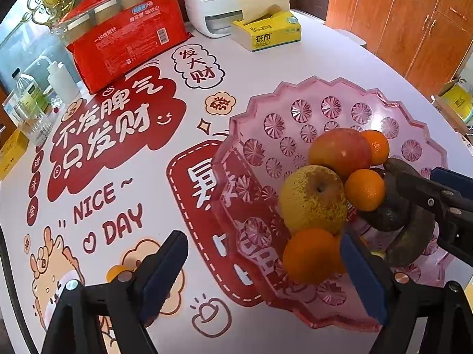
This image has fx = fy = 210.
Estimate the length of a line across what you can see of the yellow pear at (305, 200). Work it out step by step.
Physical size ≈ 6.1 cm
Opposite edges: (278, 200), (346, 200)
Apparent size = 346 - 278 = 68 px
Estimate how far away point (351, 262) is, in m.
0.094
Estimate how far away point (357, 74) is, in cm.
36.8
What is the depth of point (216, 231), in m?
0.225
